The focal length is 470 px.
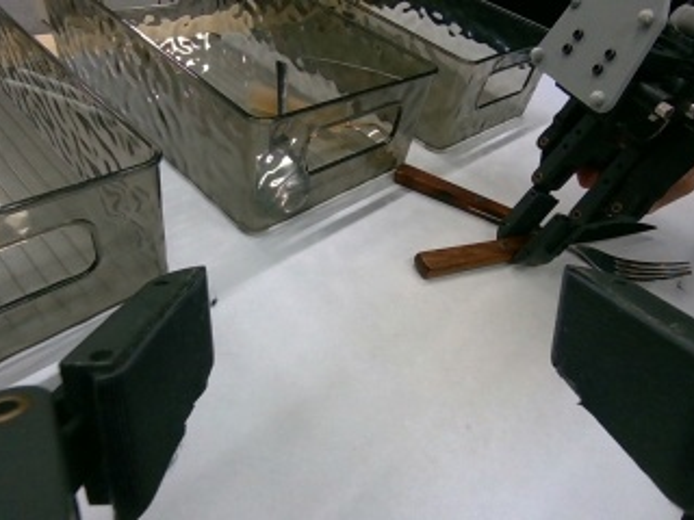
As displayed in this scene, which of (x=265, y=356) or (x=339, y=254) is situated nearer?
(x=265, y=356)

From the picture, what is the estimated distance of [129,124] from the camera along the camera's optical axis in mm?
203

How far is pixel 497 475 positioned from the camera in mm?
202

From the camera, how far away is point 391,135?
1.049ft

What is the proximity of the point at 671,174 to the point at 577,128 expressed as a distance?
0.059 metres

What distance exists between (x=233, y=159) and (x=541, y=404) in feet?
0.662

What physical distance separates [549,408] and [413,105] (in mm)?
203

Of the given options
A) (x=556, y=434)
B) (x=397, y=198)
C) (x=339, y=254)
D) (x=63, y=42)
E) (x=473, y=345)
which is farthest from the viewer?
(x=63, y=42)

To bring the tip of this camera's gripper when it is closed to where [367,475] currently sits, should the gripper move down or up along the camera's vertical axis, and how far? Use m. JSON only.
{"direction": "down", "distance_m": 0.081}

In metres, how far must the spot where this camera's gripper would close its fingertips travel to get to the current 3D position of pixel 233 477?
0.117

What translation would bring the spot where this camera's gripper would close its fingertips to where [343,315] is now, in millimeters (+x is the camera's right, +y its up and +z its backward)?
(-11, -22, -135)

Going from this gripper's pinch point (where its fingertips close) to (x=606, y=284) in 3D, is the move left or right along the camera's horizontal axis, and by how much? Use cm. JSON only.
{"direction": "right", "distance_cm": 3.9}

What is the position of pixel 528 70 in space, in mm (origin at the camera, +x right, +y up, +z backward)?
(159, 167, -412)

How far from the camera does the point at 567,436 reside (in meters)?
0.222

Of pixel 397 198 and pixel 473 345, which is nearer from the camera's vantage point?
pixel 473 345

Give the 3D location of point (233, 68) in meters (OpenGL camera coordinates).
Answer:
(-0.102, 0.173, -0.422)

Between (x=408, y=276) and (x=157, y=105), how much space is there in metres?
0.186

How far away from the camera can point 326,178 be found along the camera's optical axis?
293 mm

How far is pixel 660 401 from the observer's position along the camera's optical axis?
0.073 metres

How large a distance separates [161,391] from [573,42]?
0.239 m

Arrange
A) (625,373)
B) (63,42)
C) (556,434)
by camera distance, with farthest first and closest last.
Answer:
1. (63,42)
2. (556,434)
3. (625,373)

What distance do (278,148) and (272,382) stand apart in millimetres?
117

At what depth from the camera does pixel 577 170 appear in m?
0.285

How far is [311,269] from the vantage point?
0.268 m

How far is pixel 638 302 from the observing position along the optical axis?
0.081 meters

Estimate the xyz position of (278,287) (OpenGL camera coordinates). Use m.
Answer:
(-0.037, -0.015, -0.254)
